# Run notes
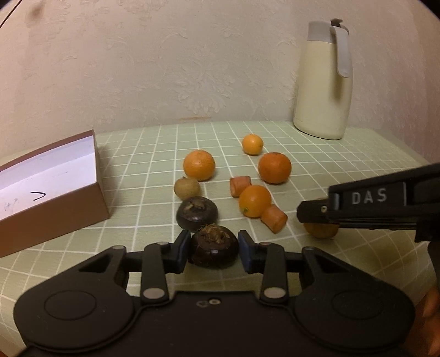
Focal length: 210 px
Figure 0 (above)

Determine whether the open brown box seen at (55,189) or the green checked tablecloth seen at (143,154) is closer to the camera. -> Between the open brown box seen at (55,189) and the green checked tablecloth seen at (143,154), the one more in the foreground is the open brown box.
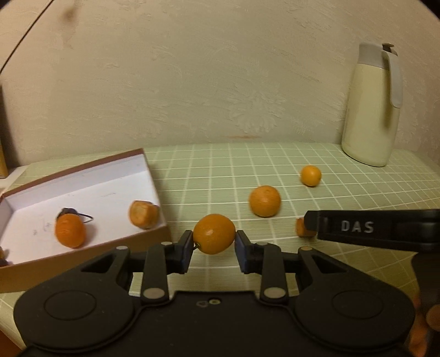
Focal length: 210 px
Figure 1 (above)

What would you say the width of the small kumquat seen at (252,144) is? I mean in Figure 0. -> Edge to edge, the small kumquat seen at (252,144) spans 35 millimetres.
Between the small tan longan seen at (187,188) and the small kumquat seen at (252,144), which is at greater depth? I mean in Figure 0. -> Of the small tan longan seen at (187,188) and the small kumquat seen at (252,144), the one with the larger depth is the small kumquat.
